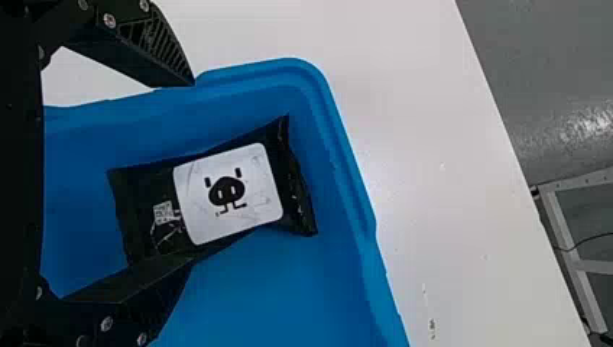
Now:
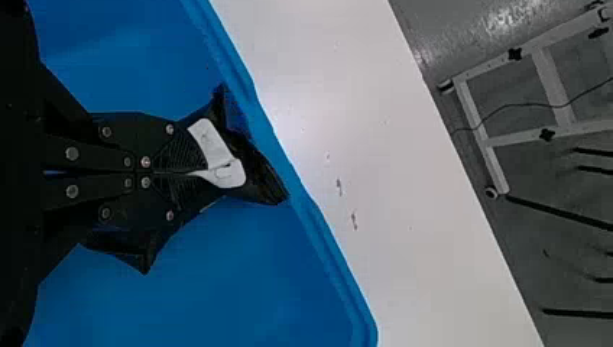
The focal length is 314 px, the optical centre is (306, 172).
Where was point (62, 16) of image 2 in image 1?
[209, 125]
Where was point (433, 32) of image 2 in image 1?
[519, 135]
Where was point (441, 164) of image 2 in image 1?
[557, 323]
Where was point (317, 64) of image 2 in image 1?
[426, 189]
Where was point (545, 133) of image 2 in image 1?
out of view
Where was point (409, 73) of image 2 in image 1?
[525, 210]
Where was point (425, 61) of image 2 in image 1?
hidden
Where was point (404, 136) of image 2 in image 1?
[513, 282]
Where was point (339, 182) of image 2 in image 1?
[432, 324]
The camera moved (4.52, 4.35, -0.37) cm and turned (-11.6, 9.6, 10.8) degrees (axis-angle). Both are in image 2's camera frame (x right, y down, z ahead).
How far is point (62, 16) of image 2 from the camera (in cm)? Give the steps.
Match in image 1: (209, 125)
Lens distortion: small
With the camera's turn undone = (209, 125) rotated by (11.6, -9.6, -10.8) degrees = (127, 78)
Disparity in x = 127 - 62 = 65 px
Pixels from centre = 127 - 306 = -179 px
Depth = (focal length * move right - pixels from centre * move ahead) / disparity = (314 * 4.52 - (-179) * (-0.37)) / 65 = (1419.28 - 66.23) / 65 = 1353.05 / 65 = 20.8 cm
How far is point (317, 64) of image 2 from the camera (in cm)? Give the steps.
Match in image 1: (426, 189)
Lens distortion: small
With the camera's turn undone = (426, 189) rotated by (11.6, -9.6, -10.8) degrees = (365, 109)
Disparity in x = 365 - 317 = 48 px
Pixels from centre = 365 - 306 = 59 px
Depth = (focal length * move right - pixels from centre * move ahead) / disparity = (314 * 4.52 - 59 * (-0.37)) / 48 = (1419.28 - (-21.83)) / 48 = 1441.11 / 48 = 30.0 cm
